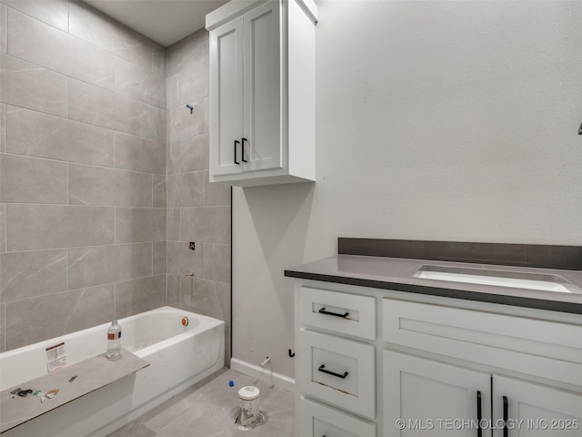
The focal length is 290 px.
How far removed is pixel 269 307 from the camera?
6.59 ft

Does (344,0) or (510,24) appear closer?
(510,24)

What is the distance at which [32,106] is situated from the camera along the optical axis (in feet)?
6.03

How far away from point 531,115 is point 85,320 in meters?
2.93

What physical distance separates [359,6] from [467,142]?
100cm

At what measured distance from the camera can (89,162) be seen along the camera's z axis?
2.13 meters

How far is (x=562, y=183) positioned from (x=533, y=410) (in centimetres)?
91

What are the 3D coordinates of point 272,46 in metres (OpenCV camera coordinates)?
(-0.10, -0.93, 1.56)

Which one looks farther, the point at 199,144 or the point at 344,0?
the point at 199,144

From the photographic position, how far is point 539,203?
1232mm

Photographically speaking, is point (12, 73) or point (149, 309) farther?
point (149, 309)

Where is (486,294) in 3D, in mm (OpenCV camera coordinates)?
(537, 209, 794)

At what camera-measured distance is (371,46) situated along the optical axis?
5.32 feet

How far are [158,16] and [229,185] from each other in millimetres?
1475

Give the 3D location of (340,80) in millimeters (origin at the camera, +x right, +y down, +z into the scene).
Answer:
(295, -820, 1719)

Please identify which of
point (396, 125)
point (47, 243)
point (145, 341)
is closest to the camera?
point (396, 125)

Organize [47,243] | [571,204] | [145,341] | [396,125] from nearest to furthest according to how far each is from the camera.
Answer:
[571,204]
[396,125]
[47,243]
[145,341]

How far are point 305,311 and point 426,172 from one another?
93 cm

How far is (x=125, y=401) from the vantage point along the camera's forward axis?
5.17 ft

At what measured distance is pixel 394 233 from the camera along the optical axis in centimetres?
155

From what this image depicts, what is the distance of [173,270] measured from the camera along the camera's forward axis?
2.61 metres

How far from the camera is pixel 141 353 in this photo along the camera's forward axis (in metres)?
1.70

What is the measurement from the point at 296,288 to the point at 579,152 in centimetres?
127
